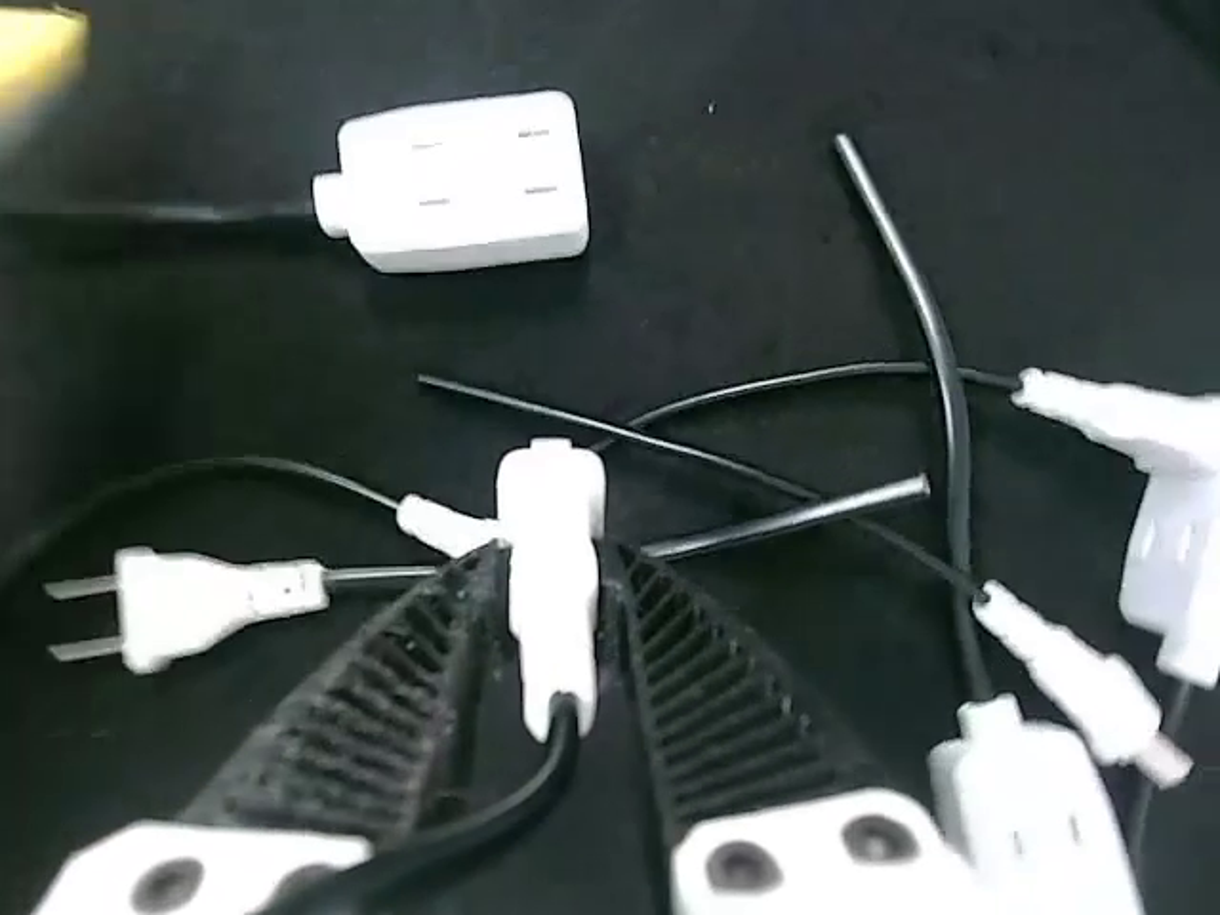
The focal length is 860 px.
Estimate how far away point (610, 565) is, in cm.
12.5
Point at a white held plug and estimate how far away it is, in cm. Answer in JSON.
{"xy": [549, 500], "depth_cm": 13.1}
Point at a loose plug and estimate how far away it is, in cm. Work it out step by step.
Pixel: (182, 601)
Edge pixels: (188, 553), (188, 654)
Span in the image = 654 − 553 = 101 px
Actual span ≈ 2.1 cm
Depth = focal length × actual span ÷ span in the image = 860 × 2.1 ÷ 101 = 17.9 cm
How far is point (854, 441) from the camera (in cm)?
19.4
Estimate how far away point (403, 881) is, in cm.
7.5
